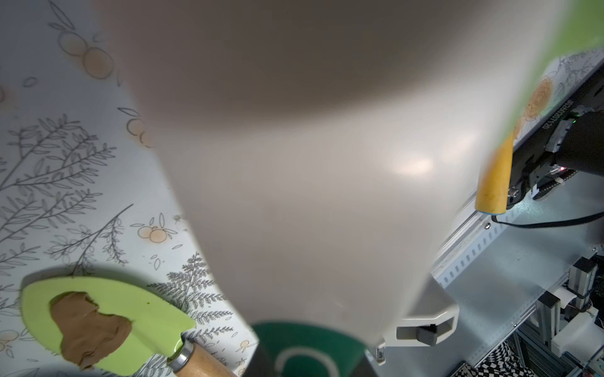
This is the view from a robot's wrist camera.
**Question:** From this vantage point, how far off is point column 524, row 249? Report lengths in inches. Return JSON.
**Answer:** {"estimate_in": 14.8}

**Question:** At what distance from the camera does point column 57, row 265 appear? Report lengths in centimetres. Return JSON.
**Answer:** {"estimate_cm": 12.7}

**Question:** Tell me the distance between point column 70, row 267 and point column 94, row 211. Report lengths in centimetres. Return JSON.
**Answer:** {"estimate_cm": 4.0}

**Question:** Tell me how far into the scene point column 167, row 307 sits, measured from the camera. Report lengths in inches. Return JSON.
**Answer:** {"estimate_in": 6.0}

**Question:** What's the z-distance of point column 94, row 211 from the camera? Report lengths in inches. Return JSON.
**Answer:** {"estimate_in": 4.9}

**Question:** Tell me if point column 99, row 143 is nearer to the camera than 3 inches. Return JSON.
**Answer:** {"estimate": false}

